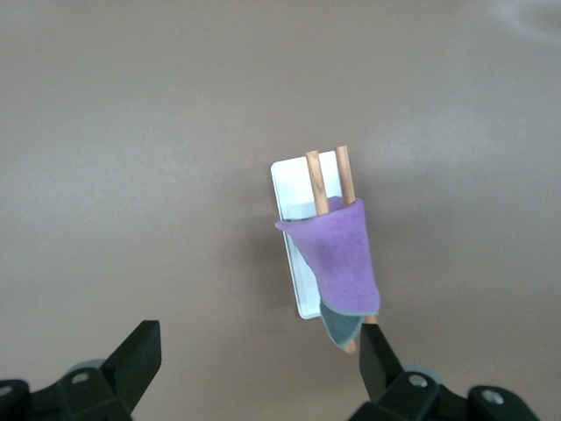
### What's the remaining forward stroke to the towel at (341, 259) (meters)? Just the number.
0.223

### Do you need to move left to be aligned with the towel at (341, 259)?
No.

